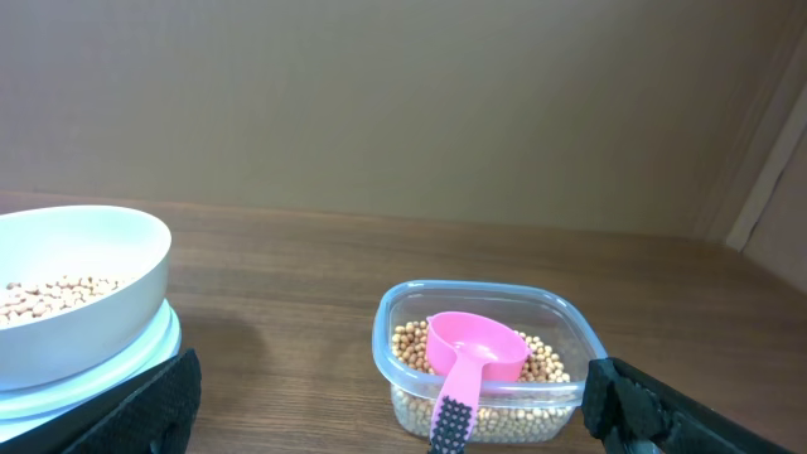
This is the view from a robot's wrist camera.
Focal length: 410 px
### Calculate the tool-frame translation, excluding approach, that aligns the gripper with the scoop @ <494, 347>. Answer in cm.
Move the gripper 7.3cm to the right and 14.5cm down.

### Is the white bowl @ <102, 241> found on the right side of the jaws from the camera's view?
no

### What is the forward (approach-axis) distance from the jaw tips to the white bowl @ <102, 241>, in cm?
Around 24.2cm to go.

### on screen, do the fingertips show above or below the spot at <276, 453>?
The fingertips appear above the spot at <276, 453> in the photo.

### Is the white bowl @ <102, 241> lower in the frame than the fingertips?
No.

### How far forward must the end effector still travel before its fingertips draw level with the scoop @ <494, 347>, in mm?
Something like 177mm.

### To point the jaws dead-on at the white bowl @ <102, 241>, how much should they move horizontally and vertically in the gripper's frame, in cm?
You'd move 26.0cm to the left and 8.7cm down.

